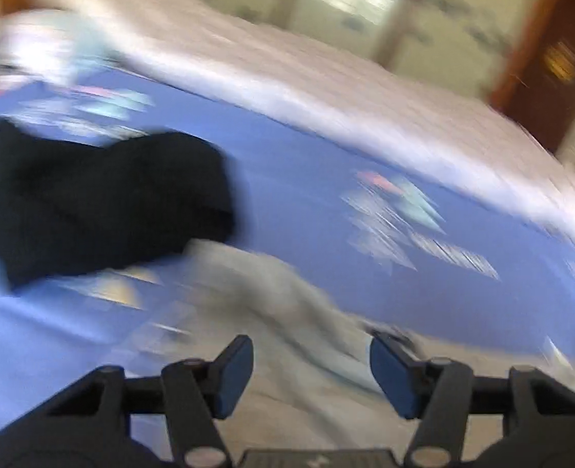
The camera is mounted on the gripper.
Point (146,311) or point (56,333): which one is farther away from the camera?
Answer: Point (146,311).
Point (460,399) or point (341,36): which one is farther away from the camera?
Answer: Point (341,36).
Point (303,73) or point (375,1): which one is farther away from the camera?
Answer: Point (375,1).
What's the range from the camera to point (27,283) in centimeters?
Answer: 25.5 cm.
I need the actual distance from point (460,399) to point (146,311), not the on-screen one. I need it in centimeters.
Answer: 28.1 cm.
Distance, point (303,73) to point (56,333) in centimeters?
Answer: 90.0 cm.
